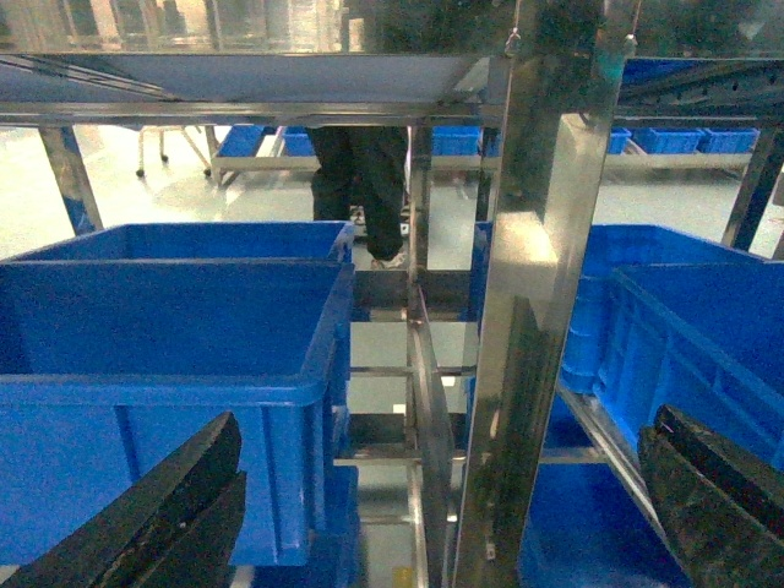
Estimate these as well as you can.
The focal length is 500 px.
The gripper tips — how far from the blue box at pixel [695, 346]?
Answer:
0.395 metres.
